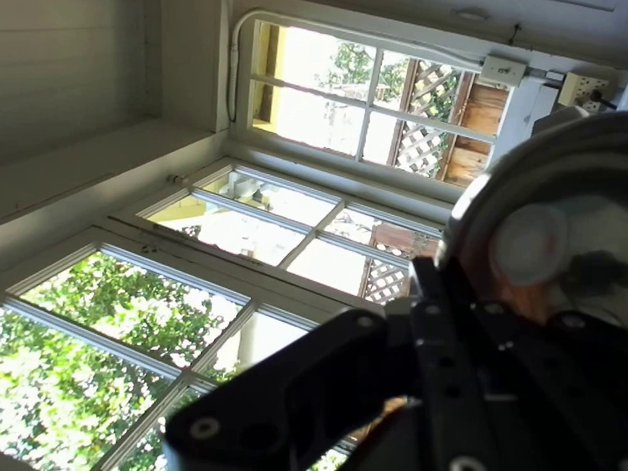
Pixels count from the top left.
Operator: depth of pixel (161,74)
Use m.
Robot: Somewhere near 1.61 meters.
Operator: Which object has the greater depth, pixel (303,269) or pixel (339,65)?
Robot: The farther one is pixel (339,65).
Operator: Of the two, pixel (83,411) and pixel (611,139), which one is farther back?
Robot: Pixel (83,411) is further.
